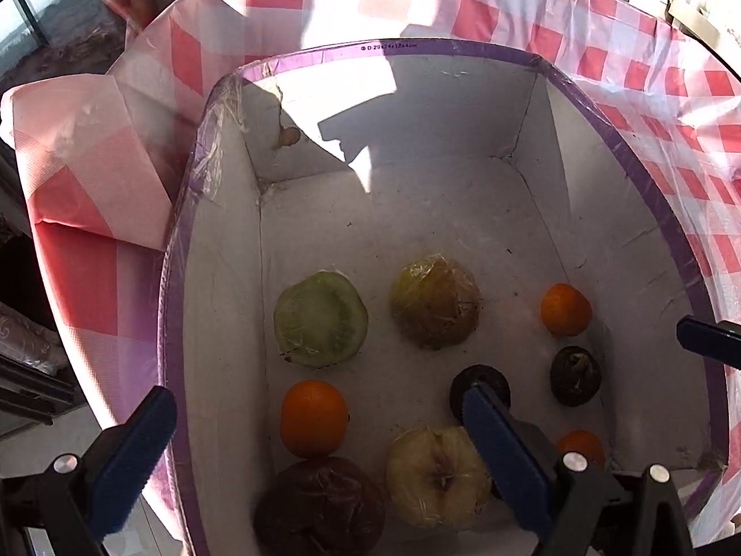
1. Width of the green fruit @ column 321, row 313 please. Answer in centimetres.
The green fruit @ column 321, row 313: about 5.6 cm.
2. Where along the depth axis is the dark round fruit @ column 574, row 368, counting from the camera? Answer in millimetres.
Roughly 182 mm.
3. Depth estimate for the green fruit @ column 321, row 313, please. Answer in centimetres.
Its depth is about 20.7 cm.
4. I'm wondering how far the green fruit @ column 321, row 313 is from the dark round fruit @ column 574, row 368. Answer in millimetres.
I get 171 mm.
